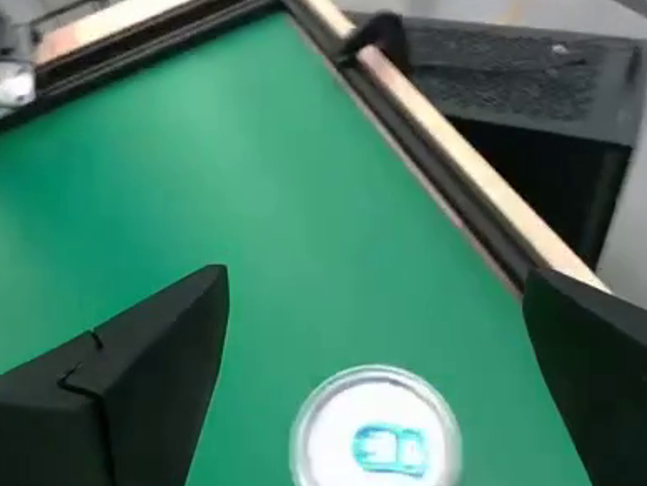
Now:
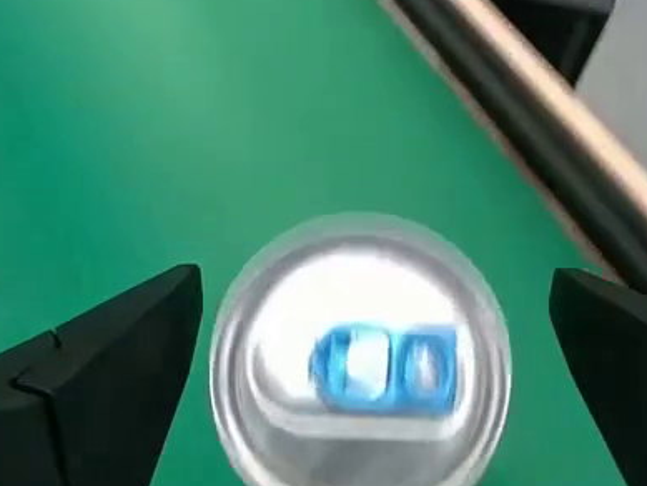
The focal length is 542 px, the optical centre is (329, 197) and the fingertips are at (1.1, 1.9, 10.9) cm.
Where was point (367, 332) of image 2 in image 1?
[381, 431]
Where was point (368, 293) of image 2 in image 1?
[383, 407]
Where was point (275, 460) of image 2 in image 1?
out of view
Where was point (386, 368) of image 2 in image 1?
[393, 449]
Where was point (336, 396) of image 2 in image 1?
[364, 462]
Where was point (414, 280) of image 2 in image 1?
[409, 400]
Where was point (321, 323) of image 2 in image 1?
[356, 422]
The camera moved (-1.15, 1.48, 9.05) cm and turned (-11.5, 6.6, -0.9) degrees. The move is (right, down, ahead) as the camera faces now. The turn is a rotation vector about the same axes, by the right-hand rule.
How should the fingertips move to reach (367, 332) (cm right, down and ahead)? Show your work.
Same point in image 1: (381, 431)
Lens distortion: small
Corrected for the turn = (381, 431) rotated by (11.5, -6.6, 0.9) degrees = (314, 310)
Shift in x = 314 - 367 = -53 px
Pixels from centre = 314 - 329 = -15 px
Depth = (focal length * move right - pixels from centre * move ahead) / shift = (542 * (-1.15) - (-15) * 9.05) / (-53) = (-623.3 - (-135.75)) / (-53) = -487.55 / (-53) = 9.2 cm
Right of the camera = (x - centre x) * depth / focal length = (367 - 329) * 9.2 / 542 = 0.6 cm
Down from the camera = (y - centre y) * depth / focal length = (332 - 197) * 9.2 / 542 = 2.3 cm
Offset = (right, down, depth) - fingertips = (0.6, 2.3, 9.2) - (1.1, 1.9, 10.9) = (-0.5, 0.4, -1.7) cm
If I closed now, would that point be between the fingertips? yes
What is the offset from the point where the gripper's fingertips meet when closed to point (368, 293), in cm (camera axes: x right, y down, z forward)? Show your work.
Same point in image 1: (383, 407)
Lens distortion: small
Corrected for the turn = (383, 407) rotated by (11.5, -6.6, 0.9) degrees = (317, 289)
Shift in x = 317 - 368 = -51 px
Pixels from centre = 317 - 329 = -12 px
Depth = (focal length * move right - pixels from centre * move ahead) / shift = (542 * (-1.15) - (-12) * 9.05) / (-51) = (-623.3 - (-108.6)) / (-51) = -514.7 / (-51) = 10.1 cm
Right of the camera = (x - centre x) * depth / focal length = (368 - 329) * 10.1 / 542 = 0.7 cm
Down from the camera = (y - centre y) * depth / focal length = (293 - 197) * 10.1 / 542 = 1.8 cm
Offset = (right, down, depth) - fingertips = (0.7, 1.8, 10.1) - (1.1, 1.9, 10.9) = (-0.4, -0.1, -0.8) cm
If I closed now, would that point be between the fingertips? yes
